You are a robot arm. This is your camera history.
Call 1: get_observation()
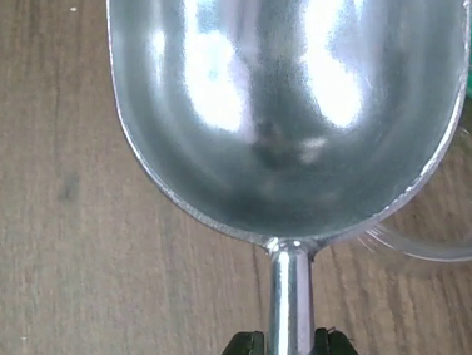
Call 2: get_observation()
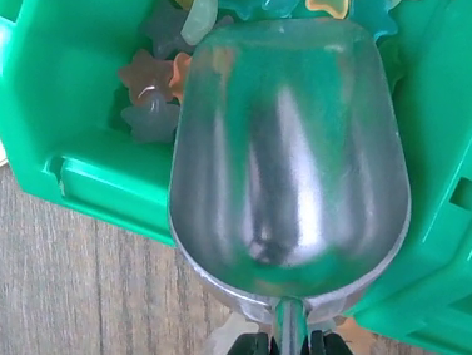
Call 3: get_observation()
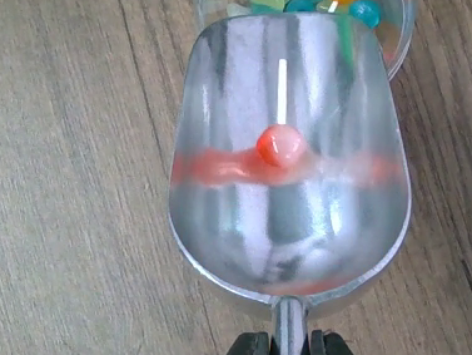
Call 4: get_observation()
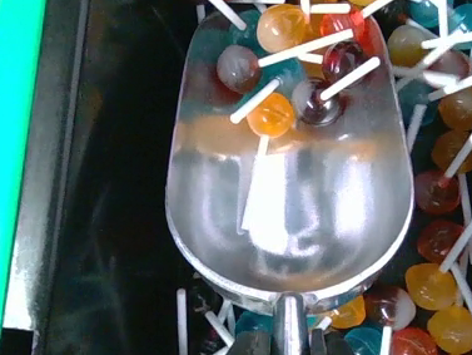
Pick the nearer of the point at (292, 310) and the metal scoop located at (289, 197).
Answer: the point at (292, 310)
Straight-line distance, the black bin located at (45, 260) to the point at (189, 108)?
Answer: 0.055 metres
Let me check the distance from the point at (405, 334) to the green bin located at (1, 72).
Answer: 0.126 metres
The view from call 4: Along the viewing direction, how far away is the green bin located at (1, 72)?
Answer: 0.107 metres
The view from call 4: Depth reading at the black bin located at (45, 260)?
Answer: 0.099 metres
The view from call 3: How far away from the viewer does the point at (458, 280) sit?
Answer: 0.221 metres
